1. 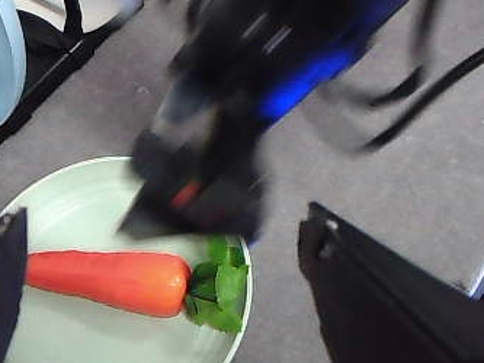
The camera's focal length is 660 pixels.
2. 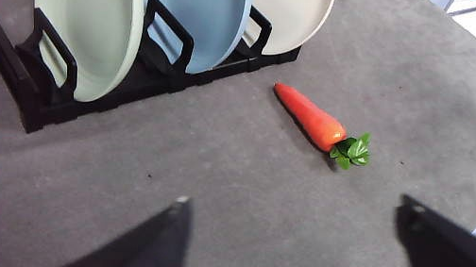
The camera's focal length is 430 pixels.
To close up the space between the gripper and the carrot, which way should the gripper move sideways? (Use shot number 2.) Right
